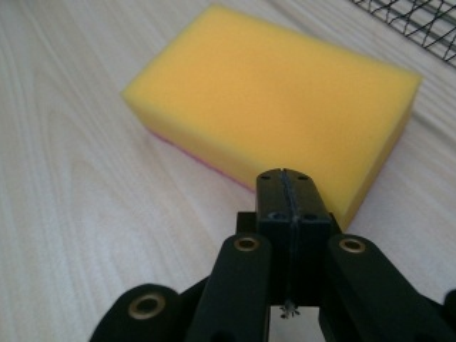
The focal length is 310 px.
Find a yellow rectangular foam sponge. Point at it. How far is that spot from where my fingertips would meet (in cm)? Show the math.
Where the fingertips would meet: pixel (274, 188), depth ≈ 11.2 cm
Yellow rectangular foam sponge: pixel (267, 100), depth ≈ 12.6 cm
Ahead = object depth - fingertip depth = 12.6 - 11.2 = 1.4 cm
Right of the fingertips ≈ -0.2 cm
Down from the fingertips ≈ -3.5 cm
Straight-line distance = √(ahead² + right² + down²) = √(1.4² + (-0.2)² + (-3.5)²) = 3.8 cm
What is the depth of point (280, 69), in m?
0.133
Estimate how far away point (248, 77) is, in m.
0.133
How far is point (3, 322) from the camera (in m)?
0.125
